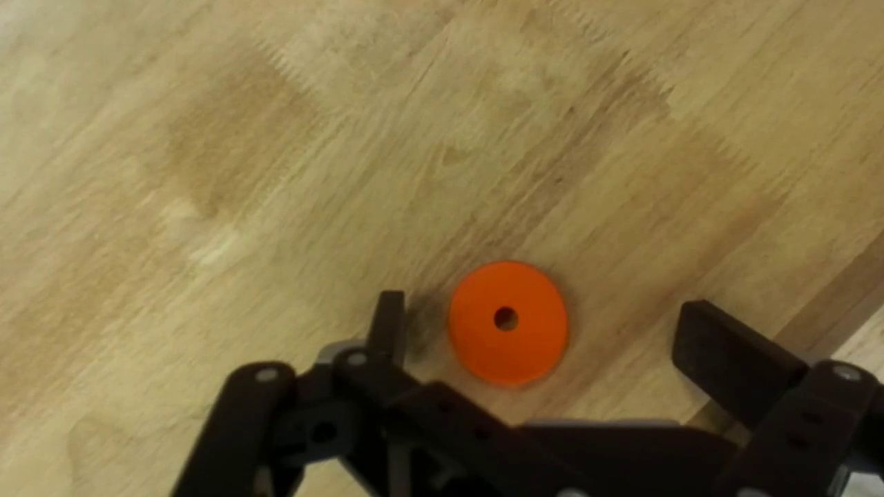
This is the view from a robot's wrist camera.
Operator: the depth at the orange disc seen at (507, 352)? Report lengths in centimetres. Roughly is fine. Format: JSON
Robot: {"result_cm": 15}
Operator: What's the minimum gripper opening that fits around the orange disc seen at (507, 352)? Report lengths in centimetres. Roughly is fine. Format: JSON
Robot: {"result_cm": 4}
